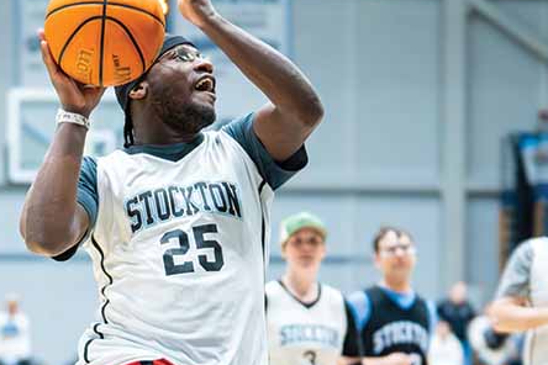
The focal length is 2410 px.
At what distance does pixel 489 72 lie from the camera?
4304 cm

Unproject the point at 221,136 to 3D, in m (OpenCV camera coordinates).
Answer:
(-0.16, -0.14, 7.54)

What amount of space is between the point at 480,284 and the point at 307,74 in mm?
4808

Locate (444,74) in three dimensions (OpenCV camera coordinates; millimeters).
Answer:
(3006, -1899, 42415)

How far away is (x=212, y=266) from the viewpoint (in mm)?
6876

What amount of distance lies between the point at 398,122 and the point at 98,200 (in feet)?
117

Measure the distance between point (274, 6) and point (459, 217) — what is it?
489 cm

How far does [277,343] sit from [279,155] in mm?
5978

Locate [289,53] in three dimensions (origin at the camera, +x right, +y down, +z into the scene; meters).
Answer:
(0.27, -2.25, 42.01)

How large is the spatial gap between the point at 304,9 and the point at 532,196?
5462 mm

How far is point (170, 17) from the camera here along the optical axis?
39.3 meters

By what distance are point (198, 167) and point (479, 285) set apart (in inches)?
1392

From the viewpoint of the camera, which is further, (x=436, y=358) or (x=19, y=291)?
(x=19, y=291)

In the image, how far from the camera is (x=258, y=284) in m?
7.13

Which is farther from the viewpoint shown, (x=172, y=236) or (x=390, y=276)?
(x=390, y=276)

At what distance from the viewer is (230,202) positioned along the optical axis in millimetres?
7094

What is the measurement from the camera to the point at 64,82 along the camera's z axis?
263 inches

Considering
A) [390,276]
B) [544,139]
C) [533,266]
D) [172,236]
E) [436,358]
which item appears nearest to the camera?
[172,236]

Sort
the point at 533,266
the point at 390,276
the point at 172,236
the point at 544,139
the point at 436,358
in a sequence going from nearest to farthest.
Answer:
the point at 172,236
the point at 533,266
the point at 390,276
the point at 436,358
the point at 544,139

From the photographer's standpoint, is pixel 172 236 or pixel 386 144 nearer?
pixel 172 236

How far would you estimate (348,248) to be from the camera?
41.8 meters

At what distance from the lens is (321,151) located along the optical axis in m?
42.2

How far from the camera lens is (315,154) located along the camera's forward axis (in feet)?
139
